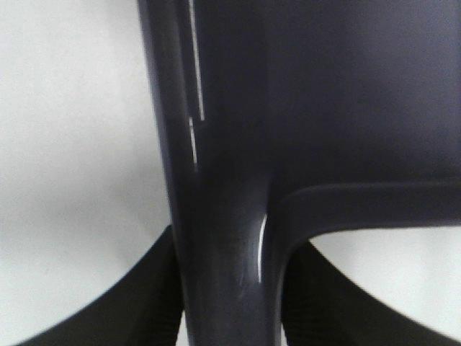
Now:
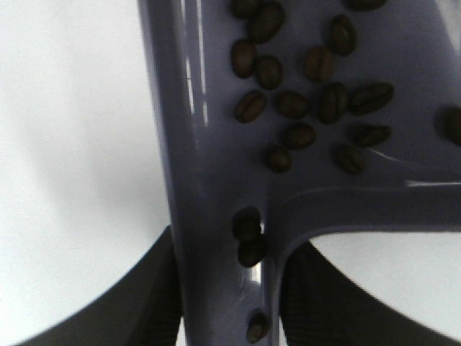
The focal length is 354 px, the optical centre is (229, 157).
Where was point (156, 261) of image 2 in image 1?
on the gripper
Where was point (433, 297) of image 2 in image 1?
[436, 255]
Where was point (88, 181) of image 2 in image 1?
[129, 107]
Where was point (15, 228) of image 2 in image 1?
[12, 155]
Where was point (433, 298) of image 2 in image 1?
[436, 256]
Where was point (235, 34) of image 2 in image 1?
out of view
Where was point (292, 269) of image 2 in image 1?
on the gripper
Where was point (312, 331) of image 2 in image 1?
on the gripper
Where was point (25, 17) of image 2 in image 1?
out of view
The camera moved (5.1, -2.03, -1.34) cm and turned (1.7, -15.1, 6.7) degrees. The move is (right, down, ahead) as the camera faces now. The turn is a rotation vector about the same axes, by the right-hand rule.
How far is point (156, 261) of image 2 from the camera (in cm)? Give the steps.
Same point in image 1: it moves with the camera, so can't triangulate
Depth by eye ≈ 9.2 cm
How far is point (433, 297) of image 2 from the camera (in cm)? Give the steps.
Same point in image 1: (436, 255)
Lens distortion: small
With the camera's turn undone = (436, 255) rotated by (-1.7, 15.1, -6.7) degrees = (606, 254)
Parallax in x = 606 - 433 = 173 px
Pixels from centre = 606 - 229 = 377 px
Depth = (focal length × move right - pixels from centre × move ahead) / parallax = (354 × 5.1 - 377 × (-1.34)) / 173 = (1805.4 - (-505.18)) / 173 = 2310.58 / 173 = 13.4 cm
